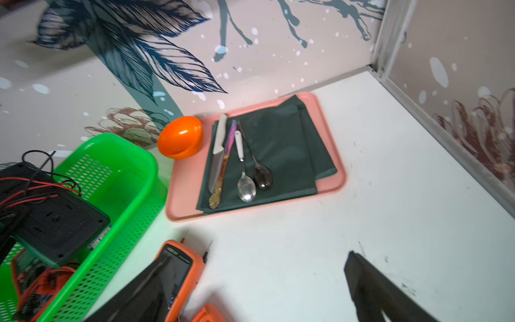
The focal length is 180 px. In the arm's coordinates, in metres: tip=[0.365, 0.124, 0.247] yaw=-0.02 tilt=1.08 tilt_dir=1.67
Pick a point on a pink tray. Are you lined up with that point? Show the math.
Pink tray: at (331, 178)
Spot straight below the gripper: (290, 282)
Error right in the picture: about 0.095 m
Error up in the picture: about 0.159 m
Picture right, in the arm's axes = (cos(yaw), sin(yaw)) = (cos(-0.02), sin(-0.02)) = (1.000, -0.020)
Picture up, in the arm's axes = (-sin(yaw), cos(yaw)) = (0.020, 1.000)
Move = error right * picture right + error up * picture up = 0.095 * (1.000, -0.020) + 0.159 * (0.020, 1.000) = (0.098, 0.157) m
Goal = tip + move = (0.365, 0.124) + (0.098, 0.157) = (0.463, 0.281) m
Length of the move = sqrt(0.098^2 + 0.157^2) = 0.185 m
Lined up (within 0.02 m)? 0.185 >= 0.02, so no
